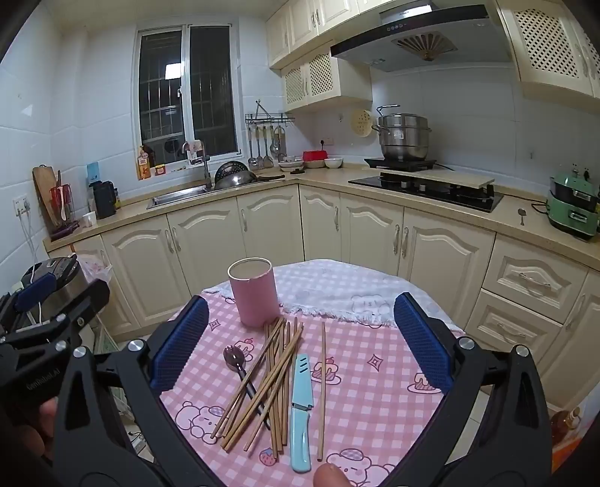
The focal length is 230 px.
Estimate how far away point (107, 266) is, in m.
0.953
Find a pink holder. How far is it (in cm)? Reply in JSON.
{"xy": [255, 296], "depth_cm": 37.6}
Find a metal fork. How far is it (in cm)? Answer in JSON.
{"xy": [234, 362], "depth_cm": 31.1}
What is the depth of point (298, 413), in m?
0.226
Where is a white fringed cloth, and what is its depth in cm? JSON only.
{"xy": [337, 292], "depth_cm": 48.3}
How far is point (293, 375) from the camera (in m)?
0.291
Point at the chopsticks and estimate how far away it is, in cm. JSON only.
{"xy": [273, 378], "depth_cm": 27.8}
